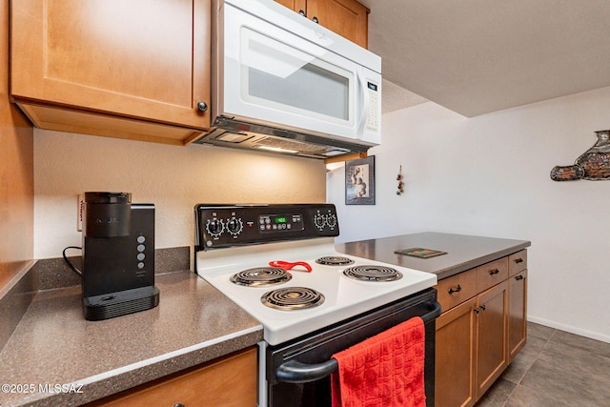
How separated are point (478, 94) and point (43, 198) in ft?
9.82

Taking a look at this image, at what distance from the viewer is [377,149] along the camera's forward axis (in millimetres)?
4023

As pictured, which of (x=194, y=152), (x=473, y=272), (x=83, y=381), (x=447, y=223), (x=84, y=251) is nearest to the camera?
(x=83, y=381)

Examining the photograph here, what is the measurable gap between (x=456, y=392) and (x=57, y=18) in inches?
79.2

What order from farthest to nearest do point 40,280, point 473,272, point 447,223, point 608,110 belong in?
point 447,223, point 608,110, point 473,272, point 40,280

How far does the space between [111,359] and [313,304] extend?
0.46 metres

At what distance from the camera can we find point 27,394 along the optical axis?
0.41 meters

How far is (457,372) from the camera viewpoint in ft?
4.35

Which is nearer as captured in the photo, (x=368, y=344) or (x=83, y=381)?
(x=83, y=381)

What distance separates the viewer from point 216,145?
3.95 ft

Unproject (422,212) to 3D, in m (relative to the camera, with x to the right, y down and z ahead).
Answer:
(1.52, 0.11, 3.52)

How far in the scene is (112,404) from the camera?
49cm

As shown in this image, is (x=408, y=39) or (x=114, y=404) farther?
(x=408, y=39)

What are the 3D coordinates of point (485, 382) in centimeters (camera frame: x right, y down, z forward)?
(103, 102, 156)

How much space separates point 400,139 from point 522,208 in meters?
1.62

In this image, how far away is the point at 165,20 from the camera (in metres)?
0.80

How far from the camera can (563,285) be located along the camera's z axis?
2.55 metres

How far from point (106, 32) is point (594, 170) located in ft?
11.1

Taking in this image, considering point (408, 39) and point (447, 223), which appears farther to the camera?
point (447, 223)

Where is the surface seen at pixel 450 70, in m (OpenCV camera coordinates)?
(1.06, -0.97, 1.99)

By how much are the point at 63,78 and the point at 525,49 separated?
2314mm

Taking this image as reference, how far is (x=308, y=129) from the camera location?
1017 millimetres

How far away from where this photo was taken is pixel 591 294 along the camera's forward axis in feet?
7.88
